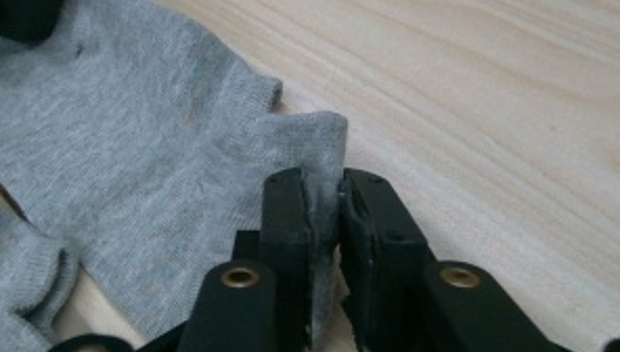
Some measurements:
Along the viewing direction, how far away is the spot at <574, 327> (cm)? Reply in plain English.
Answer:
About 10.9 centimeters from the camera.
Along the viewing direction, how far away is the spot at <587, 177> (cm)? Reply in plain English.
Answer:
About 12.5 centimeters from the camera.
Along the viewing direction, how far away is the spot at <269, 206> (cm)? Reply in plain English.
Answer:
About 8.4 centimeters from the camera.
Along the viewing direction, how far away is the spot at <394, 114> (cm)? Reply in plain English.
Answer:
About 13.9 centimeters from the camera.
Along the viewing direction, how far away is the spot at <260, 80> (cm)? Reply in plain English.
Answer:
About 13.8 centimeters from the camera.
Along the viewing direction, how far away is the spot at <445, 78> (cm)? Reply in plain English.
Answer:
About 14.3 centimeters from the camera.
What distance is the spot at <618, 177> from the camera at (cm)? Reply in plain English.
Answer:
12.4 centimeters, roughly.
